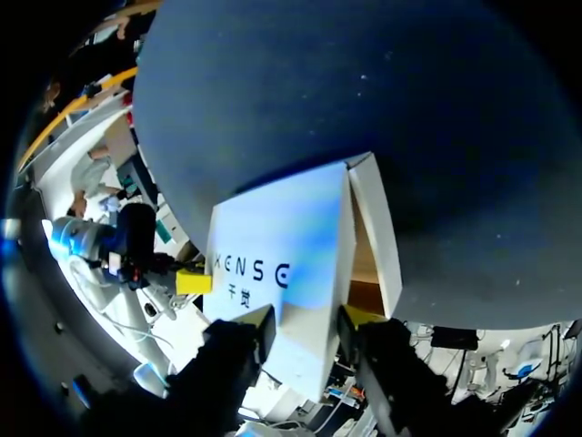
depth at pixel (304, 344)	11.1 centimeters
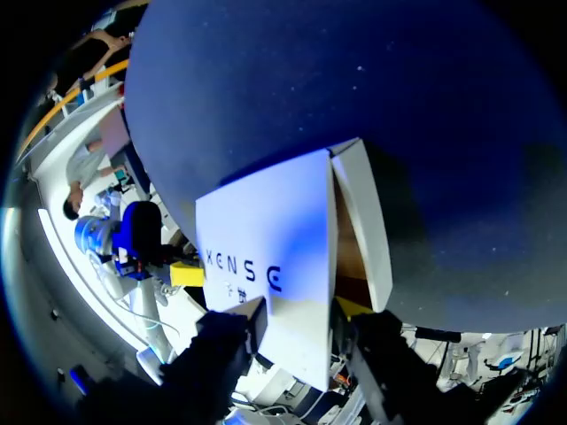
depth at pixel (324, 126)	10.6 centimeters
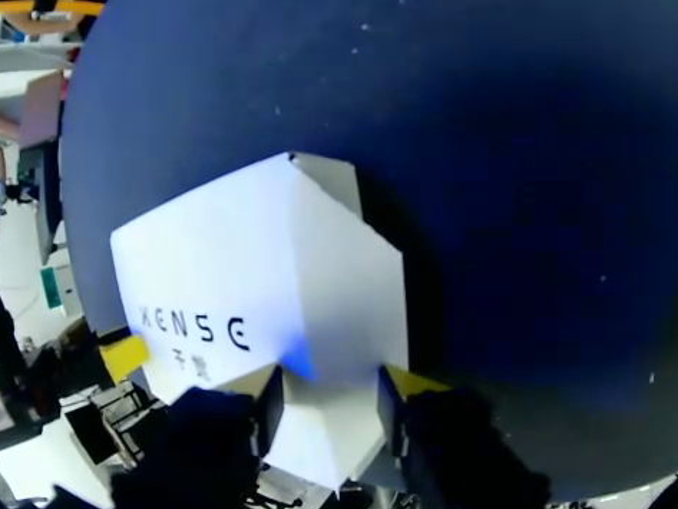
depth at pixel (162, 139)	19.5 centimeters
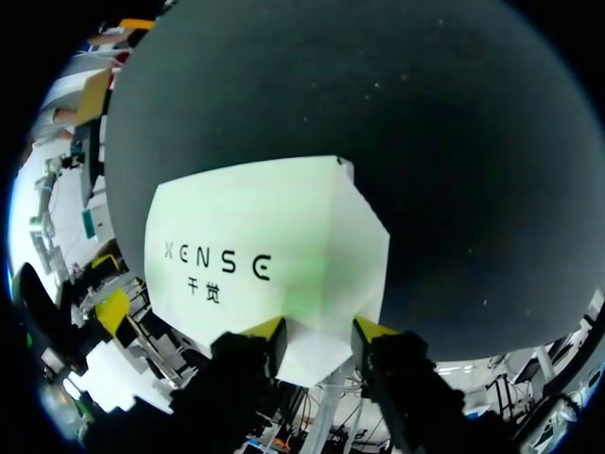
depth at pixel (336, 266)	10.4 centimeters
